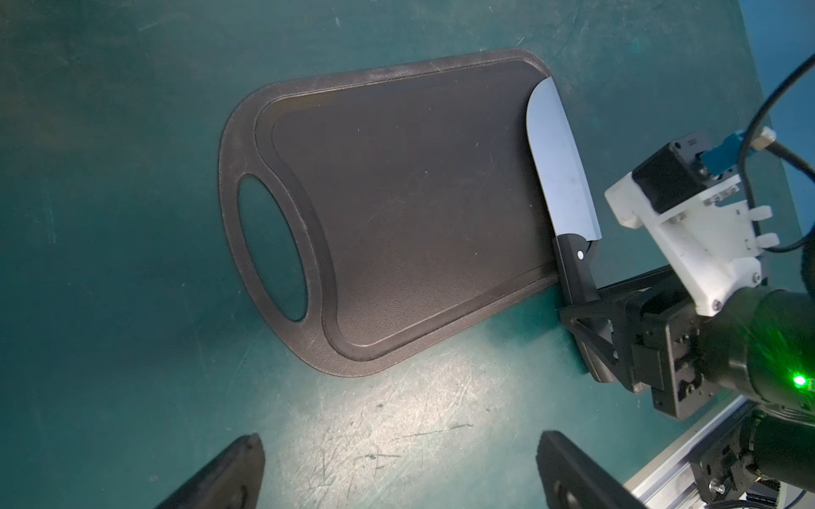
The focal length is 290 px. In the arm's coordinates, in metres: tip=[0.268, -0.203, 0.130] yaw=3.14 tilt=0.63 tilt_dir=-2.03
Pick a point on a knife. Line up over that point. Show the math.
Knife: at (560, 163)
Spot straight below the gripper: (354, 358)
Error right in the picture ≈ 0.184 m
Error up in the picture ≈ 0.152 m
Picture right, in the arm's axes = (cos(yaw), sin(yaw)) = (cos(3.14), sin(3.14)) = (-1.000, 0.002)
Picture up, in the arm's axes = (-sin(yaw), cos(yaw)) = (-0.002, -1.000)
Move = error right * picture right + error up * picture up = 0.184 * (-1.000, 0.002) + 0.152 * (-0.002, -1.000) = (-0.184, -0.152) m
Target = tip + move = (0.268, -0.203) + (-0.184, -0.152) = (0.084, -0.355) m
Length of the move = sqrt((-0.184)^2 + (-0.152)^2) = 0.239 m
Lined up before moving (within 0.02 m)? 0.239 >= 0.02, so no
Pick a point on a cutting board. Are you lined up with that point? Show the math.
Cutting board: at (397, 199)
Spot straight below the gripper: (354, 358)
Error right in the picture ≈ 0.032 m
Error up in the picture ≈ 0.110 m
Picture right, in the arm's axes = (cos(yaw), sin(yaw)) = (cos(3.14), sin(3.14)) = (-1.000, 0.002)
Picture up, in the arm's axes = (-sin(yaw), cos(yaw)) = (-0.002, -1.000)
Move = error right * picture right + error up * picture up = 0.032 * (-1.000, 0.002) + 0.110 * (-0.002, -1.000) = (-0.032, -0.110) m
Target = tip + move = (0.268, -0.203) + (-0.032, -0.110) = (0.236, -0.313) m
Length of the move = sqrt((-0.032)^2 + (-0.110)^2) = 0.115 m
Lined up (within 0.02 m)? 0.115 >= 0.02, so no
